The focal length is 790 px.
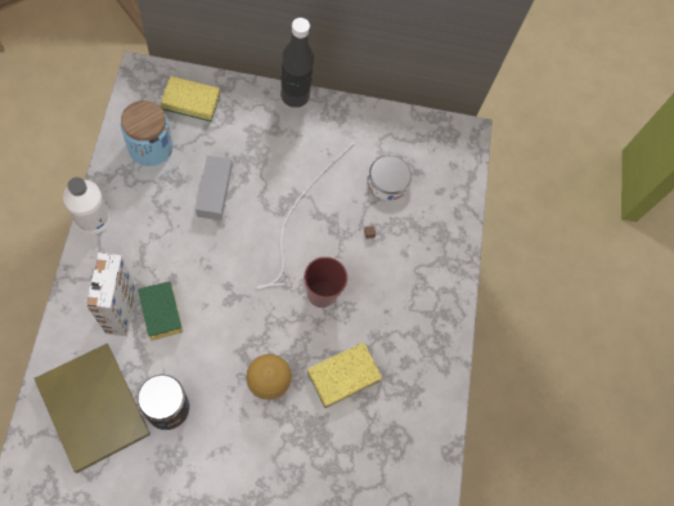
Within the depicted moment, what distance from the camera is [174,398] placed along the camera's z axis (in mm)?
1272

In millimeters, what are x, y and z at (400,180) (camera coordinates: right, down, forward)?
(124, -140, 1531)

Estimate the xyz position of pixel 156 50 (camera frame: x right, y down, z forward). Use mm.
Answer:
(-420, -470, 1848)

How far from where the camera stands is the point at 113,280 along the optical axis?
1264 mm

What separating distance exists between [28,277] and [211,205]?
954mm

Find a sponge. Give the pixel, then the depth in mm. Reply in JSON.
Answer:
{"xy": [160, 310], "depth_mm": 1397}

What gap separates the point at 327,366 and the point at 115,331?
0.372m

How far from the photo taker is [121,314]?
1.339 metres

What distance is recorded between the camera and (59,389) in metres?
1.348

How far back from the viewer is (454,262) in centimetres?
151.9

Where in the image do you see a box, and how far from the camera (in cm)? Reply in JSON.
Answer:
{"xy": [91, 407], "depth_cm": 134.2}

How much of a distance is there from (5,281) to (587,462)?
1.660m

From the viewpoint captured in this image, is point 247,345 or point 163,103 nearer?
point 247,345

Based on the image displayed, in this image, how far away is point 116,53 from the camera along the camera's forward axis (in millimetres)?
2470

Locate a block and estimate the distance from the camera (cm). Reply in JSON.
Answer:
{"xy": [214, 188], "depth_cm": 148.9}

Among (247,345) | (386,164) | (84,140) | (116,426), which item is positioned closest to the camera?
(116,426)

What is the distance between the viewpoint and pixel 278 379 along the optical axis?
1.339 metres

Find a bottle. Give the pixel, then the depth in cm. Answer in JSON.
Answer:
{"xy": [297, 66], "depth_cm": 147.3}

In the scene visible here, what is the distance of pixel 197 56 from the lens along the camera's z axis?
184.1 centimetres

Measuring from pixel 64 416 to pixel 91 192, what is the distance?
378 mm

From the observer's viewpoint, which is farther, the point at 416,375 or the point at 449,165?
the point at 449,165
